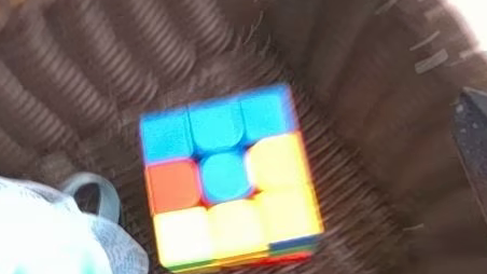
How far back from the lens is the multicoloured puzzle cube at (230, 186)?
Close to 9.7 inches.
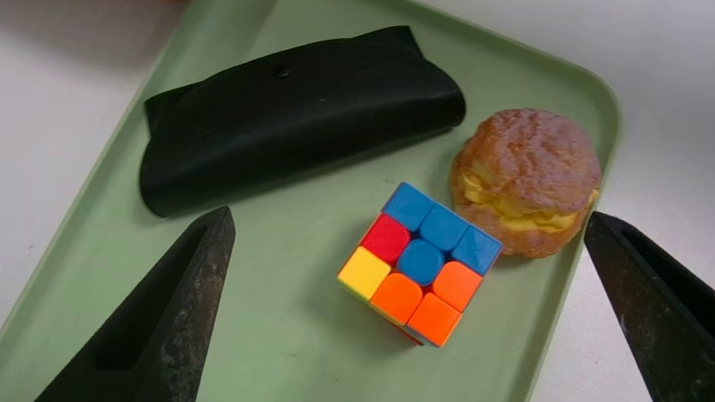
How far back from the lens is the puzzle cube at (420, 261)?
Close to 8.4 inches.
